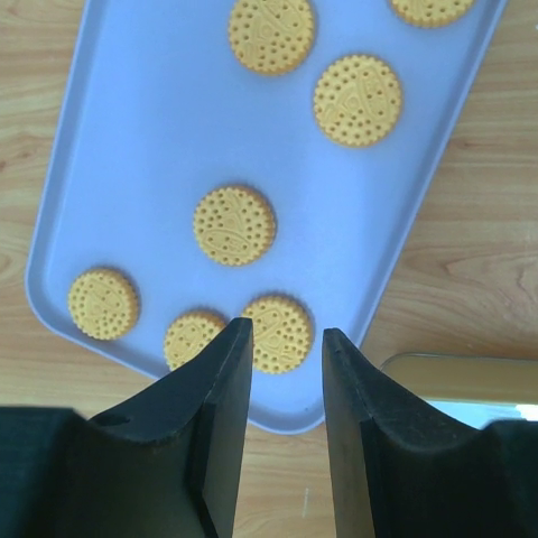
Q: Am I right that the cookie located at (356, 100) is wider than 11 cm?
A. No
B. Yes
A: A. No
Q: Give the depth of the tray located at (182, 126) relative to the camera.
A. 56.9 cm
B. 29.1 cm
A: B. 29.1 cm
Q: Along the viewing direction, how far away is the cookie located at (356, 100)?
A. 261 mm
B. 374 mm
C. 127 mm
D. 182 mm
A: A. 261 mm
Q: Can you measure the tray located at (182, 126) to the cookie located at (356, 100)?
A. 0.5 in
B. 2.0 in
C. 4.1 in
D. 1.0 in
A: C. 4.1 in
